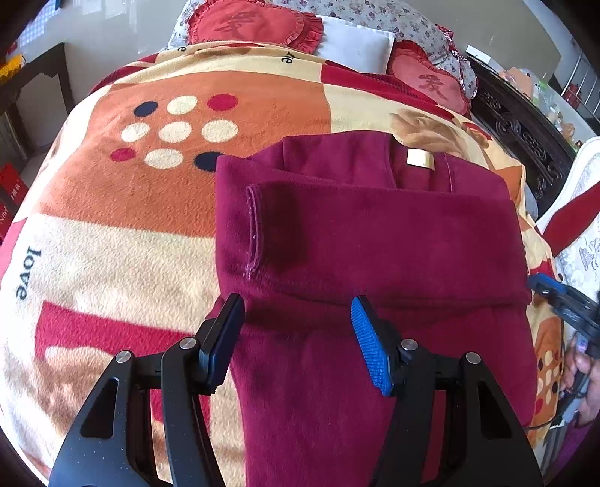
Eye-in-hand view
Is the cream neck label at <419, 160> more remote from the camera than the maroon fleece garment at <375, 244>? yes
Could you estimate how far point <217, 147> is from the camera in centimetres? 21.2
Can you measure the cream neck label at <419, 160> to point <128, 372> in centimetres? 29.0
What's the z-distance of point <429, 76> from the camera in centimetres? 59.0
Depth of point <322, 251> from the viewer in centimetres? 16.2
